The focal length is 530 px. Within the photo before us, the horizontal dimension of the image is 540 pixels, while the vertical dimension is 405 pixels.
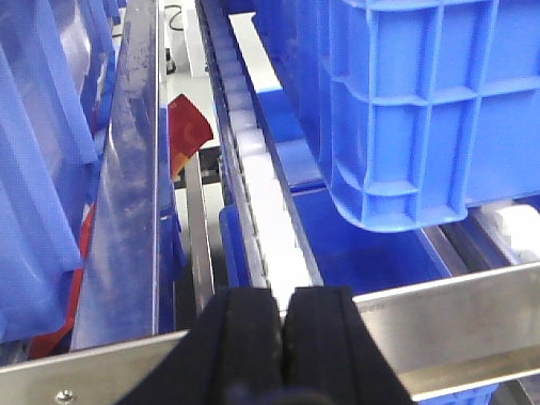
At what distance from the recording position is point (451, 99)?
262mm

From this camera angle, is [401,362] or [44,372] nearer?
[44,372]

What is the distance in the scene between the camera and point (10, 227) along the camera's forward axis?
0.227m

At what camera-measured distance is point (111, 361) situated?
23.3 cm

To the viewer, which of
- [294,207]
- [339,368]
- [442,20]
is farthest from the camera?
[294,207]

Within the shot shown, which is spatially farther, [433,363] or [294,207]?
[294,207]

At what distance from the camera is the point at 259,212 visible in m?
0.334

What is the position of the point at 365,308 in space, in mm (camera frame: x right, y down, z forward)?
(46, 51, 260)

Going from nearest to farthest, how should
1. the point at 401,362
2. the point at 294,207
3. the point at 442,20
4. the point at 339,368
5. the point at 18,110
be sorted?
the point at 339,368, the point at 18,110, the point at 442,20, the point at 401,362, the point at 294,207

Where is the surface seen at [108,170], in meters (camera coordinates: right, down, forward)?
(-0.104, -0.021, 0.339)

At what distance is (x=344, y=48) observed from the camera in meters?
0.277

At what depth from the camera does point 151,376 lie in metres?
0.082

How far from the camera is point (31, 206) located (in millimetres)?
244

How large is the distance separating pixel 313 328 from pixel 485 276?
7.68 inches

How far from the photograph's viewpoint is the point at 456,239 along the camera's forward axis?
0.369 meters

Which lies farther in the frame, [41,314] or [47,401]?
[41,314]

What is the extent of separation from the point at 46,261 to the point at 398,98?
0.189m

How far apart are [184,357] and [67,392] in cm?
17.6

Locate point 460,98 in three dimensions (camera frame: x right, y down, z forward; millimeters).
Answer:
(95, -52, 262)

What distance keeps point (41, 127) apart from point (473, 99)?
217 mm

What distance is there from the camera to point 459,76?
0.261 meters

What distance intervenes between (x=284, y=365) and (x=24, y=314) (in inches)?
8.08

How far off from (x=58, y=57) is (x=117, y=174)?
3.11 inches
